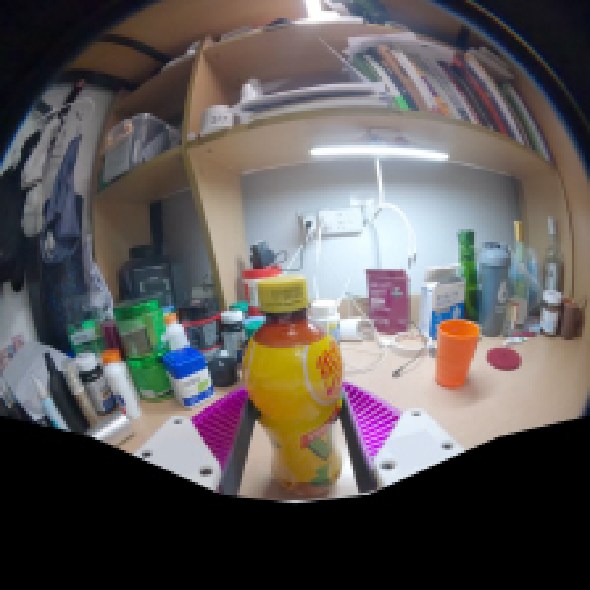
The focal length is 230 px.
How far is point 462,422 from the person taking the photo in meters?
0.201

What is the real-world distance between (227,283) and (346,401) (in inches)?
18.00

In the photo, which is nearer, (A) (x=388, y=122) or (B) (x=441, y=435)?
(B) (x=441, y=435)

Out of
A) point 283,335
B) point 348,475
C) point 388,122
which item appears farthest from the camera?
point 388,122

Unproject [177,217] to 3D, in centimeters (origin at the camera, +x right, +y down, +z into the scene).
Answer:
(-43.4, -27.9, 72.8)

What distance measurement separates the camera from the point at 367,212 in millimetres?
678

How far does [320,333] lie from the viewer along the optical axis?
0.393 ft

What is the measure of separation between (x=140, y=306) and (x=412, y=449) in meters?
0.375

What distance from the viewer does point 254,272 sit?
21.40 inches

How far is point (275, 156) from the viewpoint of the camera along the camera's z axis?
1.579ft

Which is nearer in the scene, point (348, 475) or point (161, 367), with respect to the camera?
point (348, 475)

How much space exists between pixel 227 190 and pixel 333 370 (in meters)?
0.542

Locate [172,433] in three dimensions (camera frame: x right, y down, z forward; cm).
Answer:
(-5.4, 6.0, 7.5)

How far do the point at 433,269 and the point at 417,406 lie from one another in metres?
0.296

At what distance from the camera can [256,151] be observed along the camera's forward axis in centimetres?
43.1

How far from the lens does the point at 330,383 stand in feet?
0.358

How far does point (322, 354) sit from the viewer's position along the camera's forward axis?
11.1cm

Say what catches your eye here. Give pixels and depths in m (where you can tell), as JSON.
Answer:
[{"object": "lit strip lamp", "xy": [377, 151]}, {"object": "orange cup", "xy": [459, 351], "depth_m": 0.262}, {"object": "bench", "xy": [514, 396]}, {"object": "yellow bottle", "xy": [293, 383], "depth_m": 0.105}]
